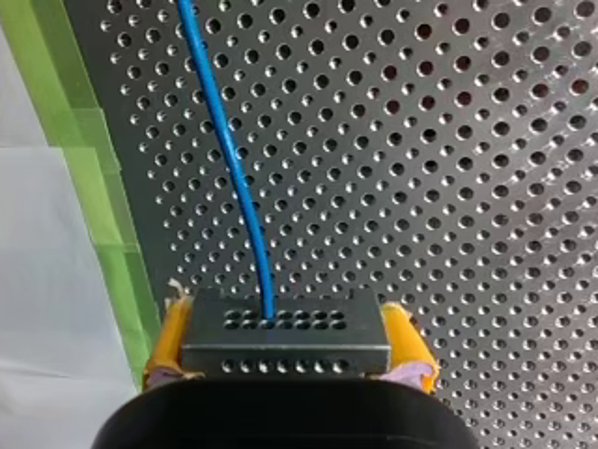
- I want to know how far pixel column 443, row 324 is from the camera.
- 41.3 cm
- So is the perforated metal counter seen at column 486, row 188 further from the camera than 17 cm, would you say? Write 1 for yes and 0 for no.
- 1
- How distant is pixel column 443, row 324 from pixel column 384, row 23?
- 21.5 cm
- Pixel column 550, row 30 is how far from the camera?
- 30.7 cm
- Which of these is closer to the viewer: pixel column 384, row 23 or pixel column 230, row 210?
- Pixel column 384, row 23
